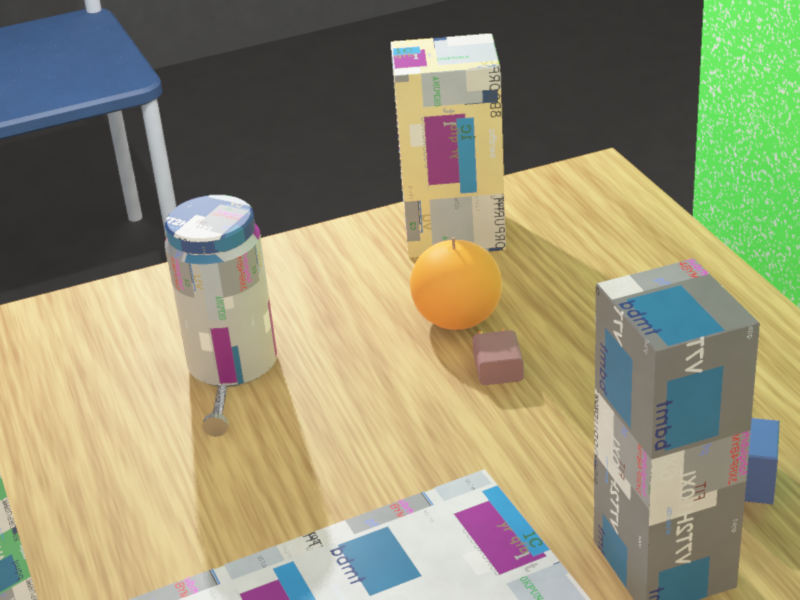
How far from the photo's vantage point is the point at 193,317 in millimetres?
1096

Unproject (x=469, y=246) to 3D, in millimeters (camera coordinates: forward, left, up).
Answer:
(1156, -56, 43)

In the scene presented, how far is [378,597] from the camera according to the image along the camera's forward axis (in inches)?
36.73

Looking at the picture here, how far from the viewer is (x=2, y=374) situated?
3.839ft

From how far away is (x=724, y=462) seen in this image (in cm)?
85.3

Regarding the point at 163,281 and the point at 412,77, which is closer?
the point at 412,77

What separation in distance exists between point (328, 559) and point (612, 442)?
0.707 feet

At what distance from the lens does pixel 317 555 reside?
969 millimetres

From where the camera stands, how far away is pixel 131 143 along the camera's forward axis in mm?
3265

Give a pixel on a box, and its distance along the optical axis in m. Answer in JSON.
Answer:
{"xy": [450, 141], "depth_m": 1.211}

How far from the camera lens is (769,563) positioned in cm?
93.4

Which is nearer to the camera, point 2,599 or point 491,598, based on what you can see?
point 2,599

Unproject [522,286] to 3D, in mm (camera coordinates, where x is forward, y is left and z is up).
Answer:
(1225, -105, 12)

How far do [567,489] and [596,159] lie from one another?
484 millimetres

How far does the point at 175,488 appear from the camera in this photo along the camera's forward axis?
1.037 m

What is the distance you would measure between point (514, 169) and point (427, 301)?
1928 millimetres

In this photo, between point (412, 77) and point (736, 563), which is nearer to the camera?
point (736, 563)

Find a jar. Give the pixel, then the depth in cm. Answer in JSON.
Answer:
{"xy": [220, 290], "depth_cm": 107.7}

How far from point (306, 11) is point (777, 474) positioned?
286.6 cm
